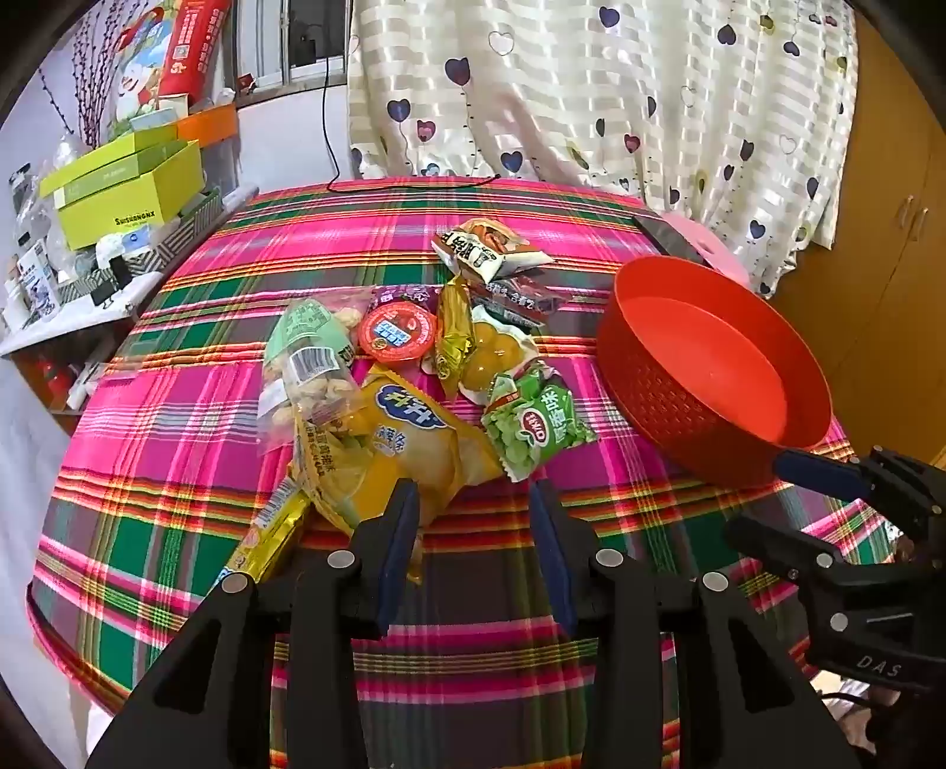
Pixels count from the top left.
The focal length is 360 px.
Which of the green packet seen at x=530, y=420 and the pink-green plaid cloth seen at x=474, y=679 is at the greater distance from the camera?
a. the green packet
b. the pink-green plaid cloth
a
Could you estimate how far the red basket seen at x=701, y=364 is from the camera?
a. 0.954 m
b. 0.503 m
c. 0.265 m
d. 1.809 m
c
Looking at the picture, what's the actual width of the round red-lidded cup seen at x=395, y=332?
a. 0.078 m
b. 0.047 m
b
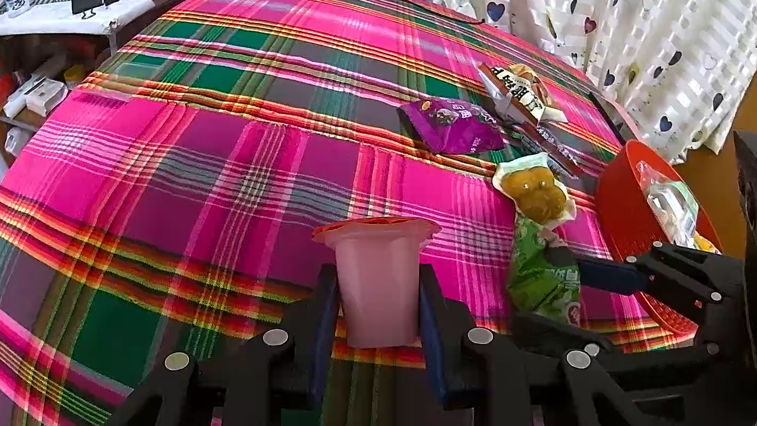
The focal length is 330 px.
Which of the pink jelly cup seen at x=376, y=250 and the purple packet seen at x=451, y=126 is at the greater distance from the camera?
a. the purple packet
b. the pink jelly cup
a
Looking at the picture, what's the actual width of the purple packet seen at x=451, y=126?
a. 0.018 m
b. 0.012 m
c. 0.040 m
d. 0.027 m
c
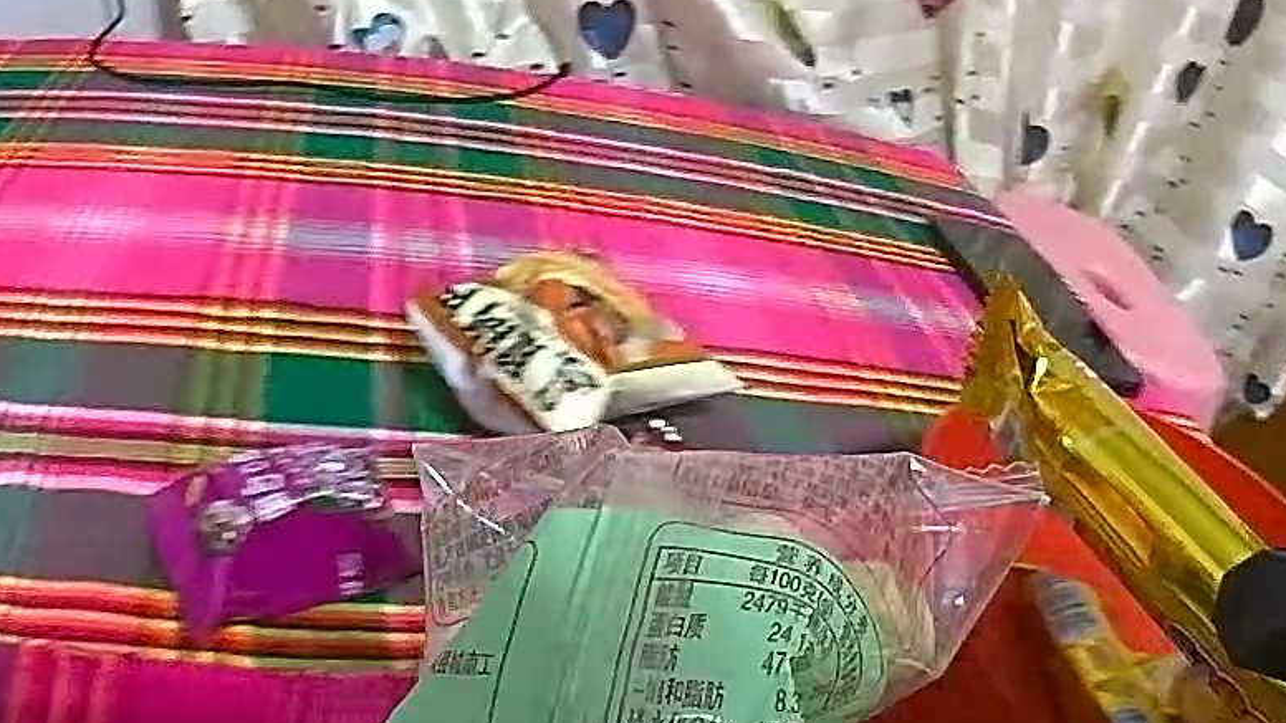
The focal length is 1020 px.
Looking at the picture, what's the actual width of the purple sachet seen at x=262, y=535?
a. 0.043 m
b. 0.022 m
a
